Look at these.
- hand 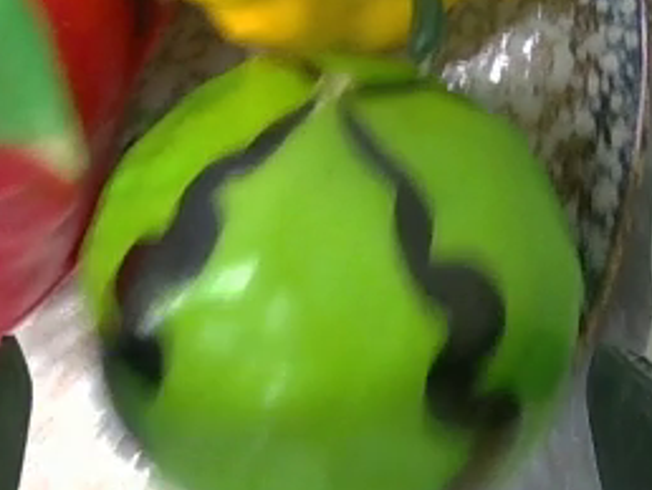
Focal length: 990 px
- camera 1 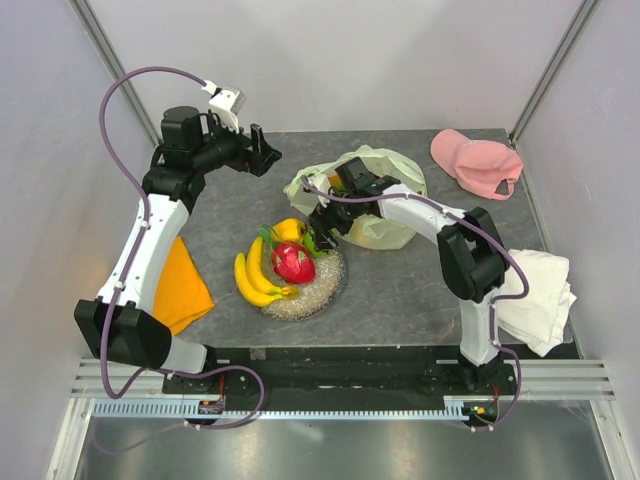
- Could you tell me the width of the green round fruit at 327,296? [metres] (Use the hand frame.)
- 0.075 m.
